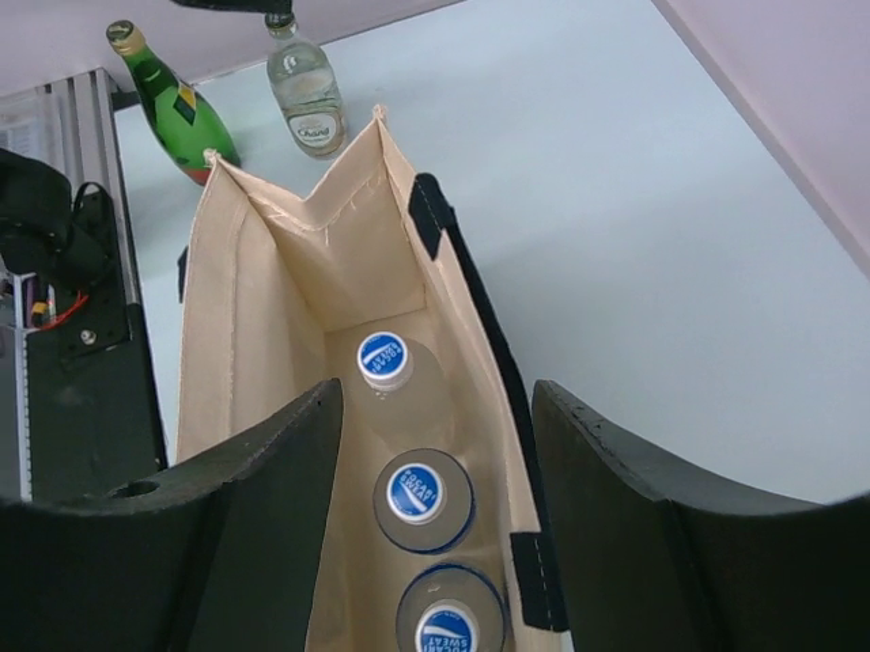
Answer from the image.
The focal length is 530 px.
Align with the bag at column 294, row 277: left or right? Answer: Easy: left.
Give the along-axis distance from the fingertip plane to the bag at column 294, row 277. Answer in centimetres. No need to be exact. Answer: Something like 20 centimetres.
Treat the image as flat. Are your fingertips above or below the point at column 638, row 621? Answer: In the image, the fingertips are above the point at column 638, row 621.
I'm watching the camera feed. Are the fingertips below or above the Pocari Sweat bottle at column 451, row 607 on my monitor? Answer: In the picture, the fingertips are above the Pocari Sweat bottle at column 451, row 607.
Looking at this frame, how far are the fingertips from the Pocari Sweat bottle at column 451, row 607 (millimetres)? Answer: 157 millimetres, roughly.
